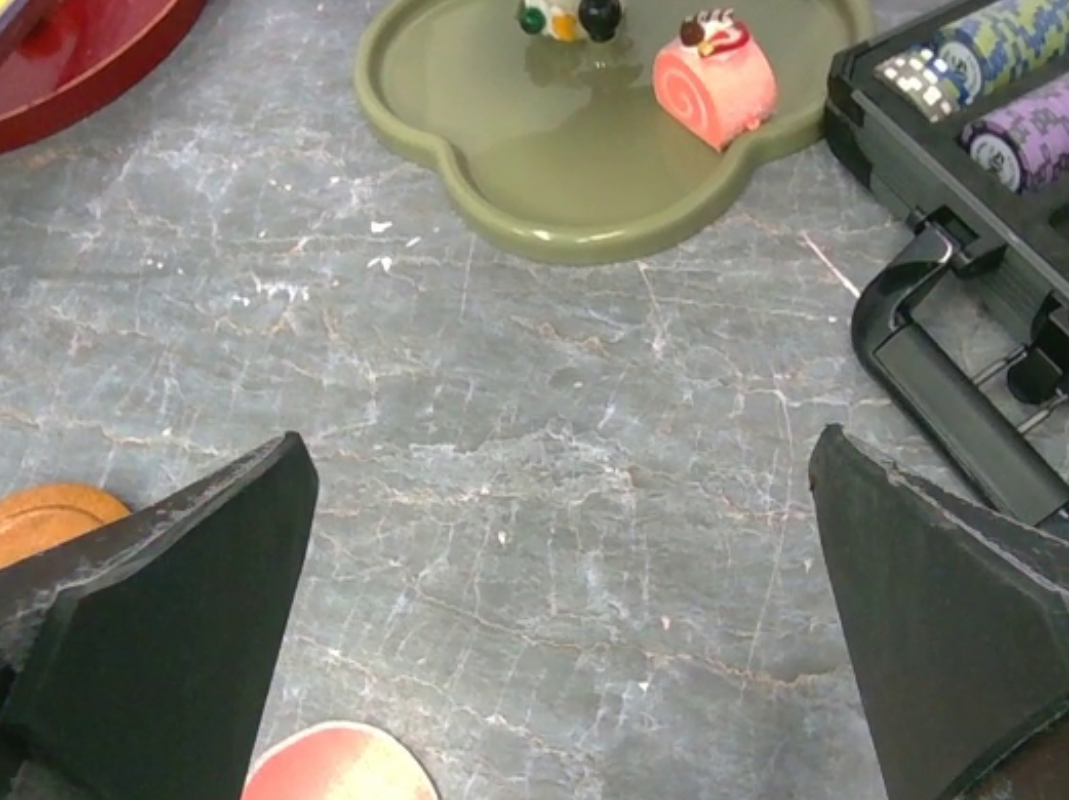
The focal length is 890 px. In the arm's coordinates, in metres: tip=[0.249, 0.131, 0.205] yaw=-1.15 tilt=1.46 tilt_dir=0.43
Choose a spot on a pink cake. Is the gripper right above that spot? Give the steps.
Pink cake: at (717, 89)
Where the gripper would land: (642, 700)
Error right in the image ≈ 0.051 m
Error up in the image ≈ 0.261 m
Image right, in the arm's axes = (cos(yaw), sin(yaw)) = (cos(-1.15), sin(-1.15)) = (0.408, -0.913)
Image up, in the arm's axes = (-sin(yaw), cos(yaw)) = (0.913, 0.408)
Move = error right * image right + error up * image up = 0.051 * (0.408, -0.913) + 0.261 * (0.913, 0.408) = (0.259, 0.060) m
New position = tip + move = (0.249, 0.131) + (0.259, 0.060) = (0.508, 0.191) m
Length of the move = sqrt(0.259^2 + 0.060^2) = 0.266 m
Lined up (within 0.02 m)? 0.266 >= 0.02, so no
